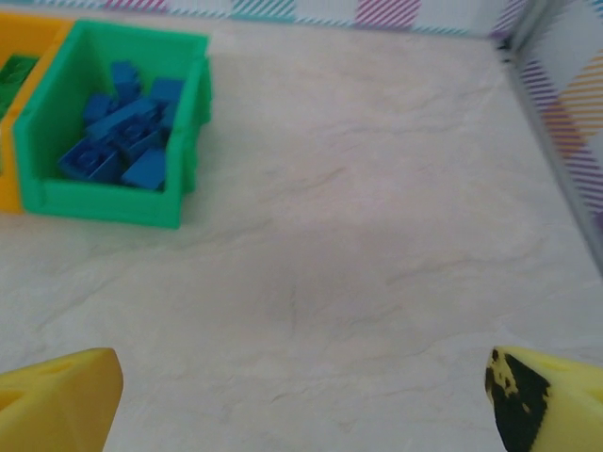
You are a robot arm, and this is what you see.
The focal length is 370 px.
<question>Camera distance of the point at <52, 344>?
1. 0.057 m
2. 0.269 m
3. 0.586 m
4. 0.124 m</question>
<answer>2</answer>
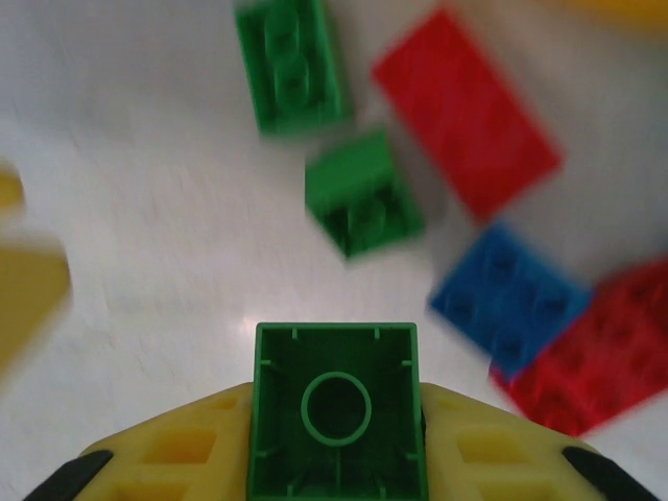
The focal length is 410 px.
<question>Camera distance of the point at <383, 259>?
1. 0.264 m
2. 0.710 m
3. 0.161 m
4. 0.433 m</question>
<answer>3</answer>
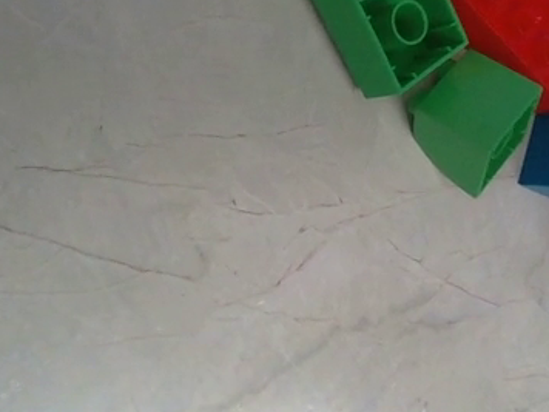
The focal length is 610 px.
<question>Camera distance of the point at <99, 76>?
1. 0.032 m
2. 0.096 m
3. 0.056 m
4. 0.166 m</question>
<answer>4</answer>
